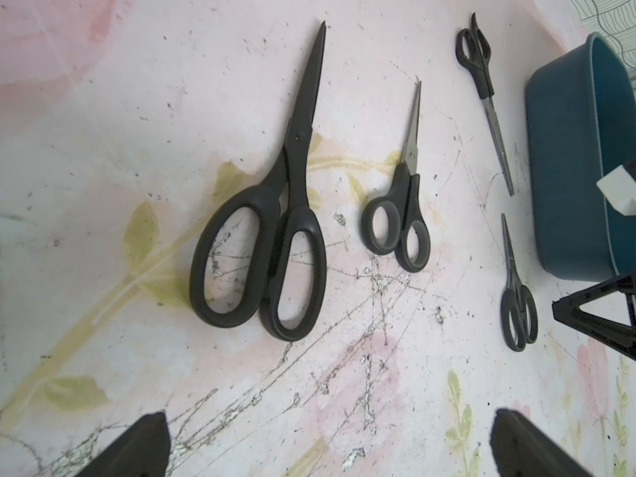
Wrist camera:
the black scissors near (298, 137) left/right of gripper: left
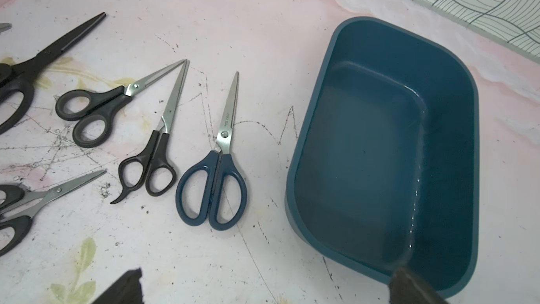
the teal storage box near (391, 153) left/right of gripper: right
